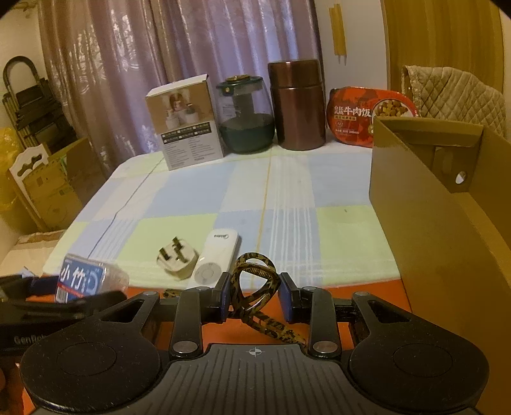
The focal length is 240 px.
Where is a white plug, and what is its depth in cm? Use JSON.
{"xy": [175, 257], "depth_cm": 28.2}
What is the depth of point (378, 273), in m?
0.236
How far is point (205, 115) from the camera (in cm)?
45.1
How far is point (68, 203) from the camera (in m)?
0.897
